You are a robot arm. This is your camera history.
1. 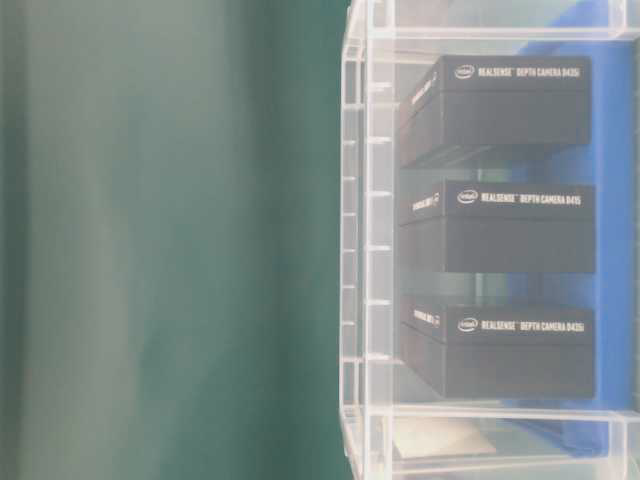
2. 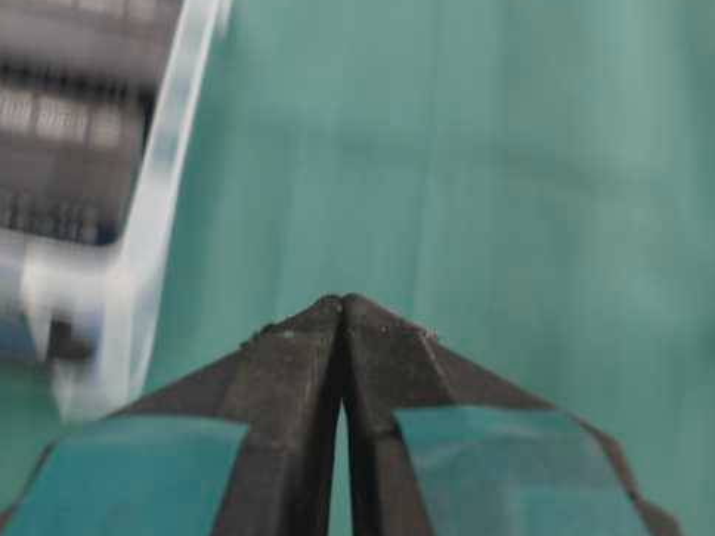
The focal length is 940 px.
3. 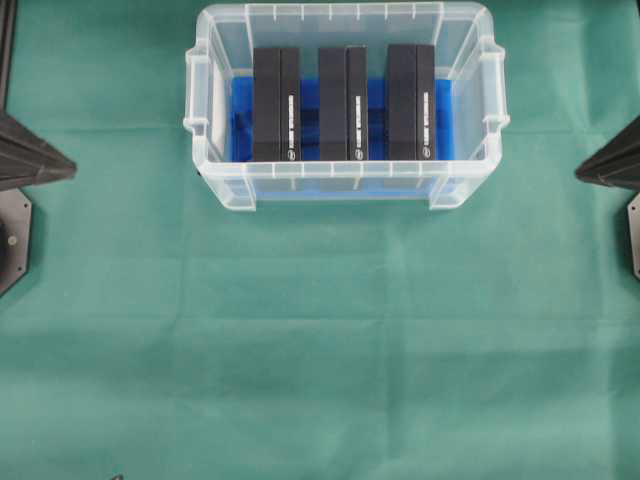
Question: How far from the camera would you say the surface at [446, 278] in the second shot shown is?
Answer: 53.6 cm.

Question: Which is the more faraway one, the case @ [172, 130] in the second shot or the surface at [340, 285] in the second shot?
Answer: The surface at [340, 285] in the second shot.

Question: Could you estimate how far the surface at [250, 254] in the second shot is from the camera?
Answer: 50.9 cm.

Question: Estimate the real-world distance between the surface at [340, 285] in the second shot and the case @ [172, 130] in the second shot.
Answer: 18.8 cm.

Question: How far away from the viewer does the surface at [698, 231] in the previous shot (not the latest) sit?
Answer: 59.5 cm.

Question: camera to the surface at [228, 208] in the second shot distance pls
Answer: 51.9 cm.

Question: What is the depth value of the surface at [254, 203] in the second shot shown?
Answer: 52.4 cm.

